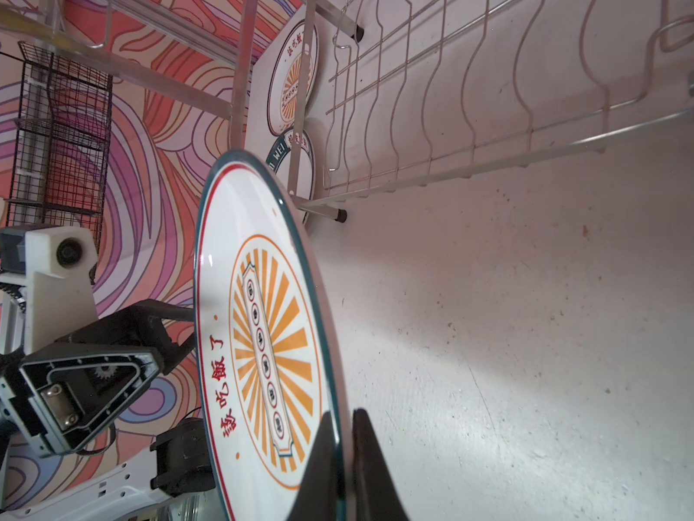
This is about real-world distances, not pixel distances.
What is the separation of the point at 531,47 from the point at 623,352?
20.4 centimetres

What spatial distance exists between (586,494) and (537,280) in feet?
0.392

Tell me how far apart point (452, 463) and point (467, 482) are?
15 mm

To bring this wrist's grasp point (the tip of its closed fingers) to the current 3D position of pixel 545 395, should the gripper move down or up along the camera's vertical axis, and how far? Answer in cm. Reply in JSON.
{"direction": "down", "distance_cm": 3.3}

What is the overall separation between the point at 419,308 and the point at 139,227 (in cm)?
66.3

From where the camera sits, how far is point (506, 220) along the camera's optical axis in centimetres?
22.4

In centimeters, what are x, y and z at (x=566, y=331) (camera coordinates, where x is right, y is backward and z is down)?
(14.0, -19.0, 4.2)

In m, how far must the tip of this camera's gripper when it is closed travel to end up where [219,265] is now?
0.141

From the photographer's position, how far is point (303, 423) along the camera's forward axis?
12.6 centimetres

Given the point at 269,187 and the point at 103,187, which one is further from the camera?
the point at 103,187

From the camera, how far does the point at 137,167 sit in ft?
2.105

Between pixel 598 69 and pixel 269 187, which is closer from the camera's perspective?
pixel 269 187

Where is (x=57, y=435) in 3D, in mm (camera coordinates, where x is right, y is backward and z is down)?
(-186, -182, 105)

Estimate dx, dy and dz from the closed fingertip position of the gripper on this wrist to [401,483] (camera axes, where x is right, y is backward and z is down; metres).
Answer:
(0.055, -0.181, 0.146)

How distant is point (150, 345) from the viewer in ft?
0.841

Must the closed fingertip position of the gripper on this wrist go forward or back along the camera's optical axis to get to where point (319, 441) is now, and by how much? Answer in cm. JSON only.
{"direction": "back", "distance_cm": 1.7}

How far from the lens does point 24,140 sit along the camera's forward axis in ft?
1.669

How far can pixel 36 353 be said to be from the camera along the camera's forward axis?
0.592 feet

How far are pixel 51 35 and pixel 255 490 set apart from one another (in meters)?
0.322

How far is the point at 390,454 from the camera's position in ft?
0.946

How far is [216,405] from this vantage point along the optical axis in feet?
0.701

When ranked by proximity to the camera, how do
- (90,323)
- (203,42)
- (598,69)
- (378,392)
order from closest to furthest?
(598,69) → (90,323) → (378,392) → (203,42)

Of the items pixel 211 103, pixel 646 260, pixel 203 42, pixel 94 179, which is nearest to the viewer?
pixel 646 260

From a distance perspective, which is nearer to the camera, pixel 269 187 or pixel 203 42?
pixel 269 187

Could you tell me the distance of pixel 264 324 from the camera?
0.161 meters

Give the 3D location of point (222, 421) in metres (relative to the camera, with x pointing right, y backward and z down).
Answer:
(-0.089, -0.206, 0.107)

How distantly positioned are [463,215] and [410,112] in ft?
0.409
